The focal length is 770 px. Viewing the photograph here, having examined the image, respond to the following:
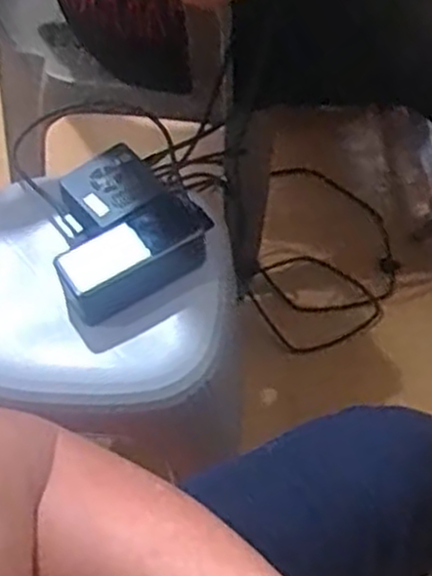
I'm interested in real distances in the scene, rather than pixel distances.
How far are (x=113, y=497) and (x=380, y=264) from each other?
81.7 cm

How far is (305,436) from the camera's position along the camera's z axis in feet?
1.640

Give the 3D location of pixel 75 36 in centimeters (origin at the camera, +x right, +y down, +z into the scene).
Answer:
(-15.7, -28.1, 86.9)

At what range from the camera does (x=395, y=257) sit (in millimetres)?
1063

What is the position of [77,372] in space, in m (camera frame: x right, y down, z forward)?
(-0.119, 0.073, 0.652)

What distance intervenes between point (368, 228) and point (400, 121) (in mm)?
186

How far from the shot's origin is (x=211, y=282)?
2.261ft

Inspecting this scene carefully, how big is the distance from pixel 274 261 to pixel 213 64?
338 mm

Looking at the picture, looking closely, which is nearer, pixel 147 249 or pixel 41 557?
pixel 41 557

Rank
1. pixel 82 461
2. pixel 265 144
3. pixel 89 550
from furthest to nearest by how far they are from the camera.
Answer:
pixel 265 144
pixel 82 461
pixel 89 550

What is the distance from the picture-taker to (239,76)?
724 mm

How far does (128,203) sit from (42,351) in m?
0.149

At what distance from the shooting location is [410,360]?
3.214 feet

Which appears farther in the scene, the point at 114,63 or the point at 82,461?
the point at 114,63

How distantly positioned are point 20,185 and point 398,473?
0.434 m

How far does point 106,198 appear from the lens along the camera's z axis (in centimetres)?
67.6

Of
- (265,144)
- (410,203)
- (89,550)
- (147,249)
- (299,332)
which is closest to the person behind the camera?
(89,550)

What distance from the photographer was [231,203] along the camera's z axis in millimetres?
886

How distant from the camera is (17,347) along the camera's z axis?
65.8 centimetres

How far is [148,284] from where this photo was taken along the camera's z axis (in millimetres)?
667

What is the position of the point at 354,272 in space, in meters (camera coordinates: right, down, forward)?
(0.189, -0.020, 1.054)

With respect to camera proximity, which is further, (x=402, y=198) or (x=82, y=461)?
(x=402, y=198)

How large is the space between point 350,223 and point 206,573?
84.7 cm
